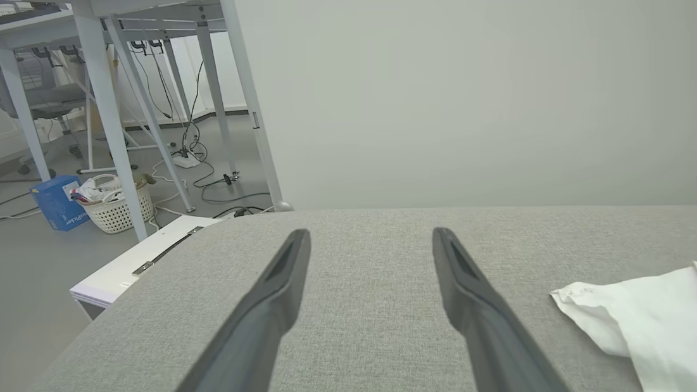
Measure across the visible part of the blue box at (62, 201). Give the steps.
Real size ≈ 20.6 cm
Edge pixels: (51, 179), (75, 226)
Size in pixels = √((75 - 51)² + (226 - 179)²) = 53 px
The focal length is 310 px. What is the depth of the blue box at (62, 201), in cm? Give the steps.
Depth = focal length × real size / size in pixels = 310 × 20.6 / 53 = 120.5 cm
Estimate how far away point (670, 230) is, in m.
0.33
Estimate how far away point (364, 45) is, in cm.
52.8
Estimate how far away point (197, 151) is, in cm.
200.6
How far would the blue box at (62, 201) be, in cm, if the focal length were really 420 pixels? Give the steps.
Depth = focal length × real size / size in pixels = 420 × 20.6 / 53 = 163.2 cm
